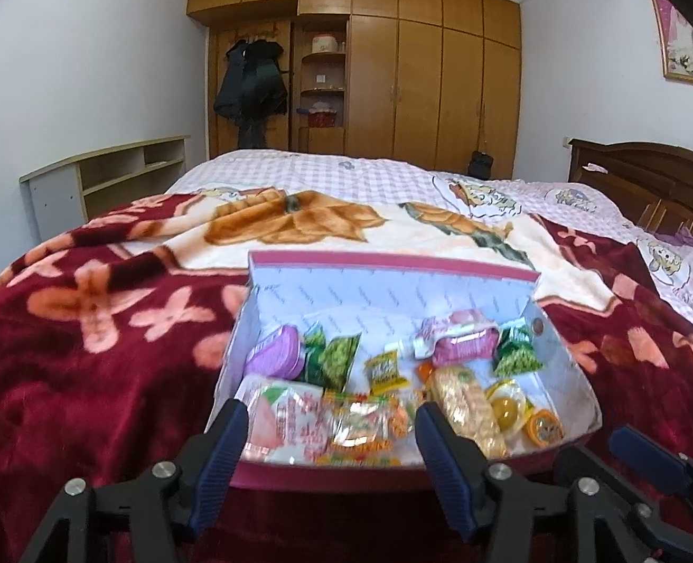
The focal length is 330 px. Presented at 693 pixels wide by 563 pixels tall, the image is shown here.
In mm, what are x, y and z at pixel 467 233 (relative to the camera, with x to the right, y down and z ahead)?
(249, -103, 635)

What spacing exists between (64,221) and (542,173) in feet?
10.212

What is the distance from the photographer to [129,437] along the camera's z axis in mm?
171

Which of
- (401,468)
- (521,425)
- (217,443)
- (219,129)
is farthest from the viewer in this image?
(219,129)

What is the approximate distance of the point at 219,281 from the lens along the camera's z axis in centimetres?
36.5

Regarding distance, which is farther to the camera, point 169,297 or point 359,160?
point 359,160

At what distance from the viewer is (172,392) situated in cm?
21.4

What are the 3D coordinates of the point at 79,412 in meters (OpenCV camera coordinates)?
(-0.210, 0.095, 0.173)

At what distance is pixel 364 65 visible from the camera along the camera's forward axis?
2305 mm

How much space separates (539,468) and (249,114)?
129.66 inches

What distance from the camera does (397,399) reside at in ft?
0.689

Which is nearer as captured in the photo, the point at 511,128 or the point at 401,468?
the point at 401,468

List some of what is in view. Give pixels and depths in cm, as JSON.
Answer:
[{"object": "pink pouch", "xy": [465, 339], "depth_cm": 23.8}, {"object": "box", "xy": [396, 289], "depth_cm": 28.8}, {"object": "red flowered blanket", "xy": [79, 341], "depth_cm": 24.9}, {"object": "long cracker pack", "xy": [467, 407], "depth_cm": 21.4}, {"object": "yellow jelly cup", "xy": [508, 410], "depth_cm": 21.2}, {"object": "purple tub", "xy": [275, 355], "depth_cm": 22.7}]

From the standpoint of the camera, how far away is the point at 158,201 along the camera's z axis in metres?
0.633

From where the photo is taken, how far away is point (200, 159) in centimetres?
286.2

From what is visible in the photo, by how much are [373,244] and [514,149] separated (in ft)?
9.424

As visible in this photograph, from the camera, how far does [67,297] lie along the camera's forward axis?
0.259m

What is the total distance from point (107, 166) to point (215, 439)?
5.389 feet
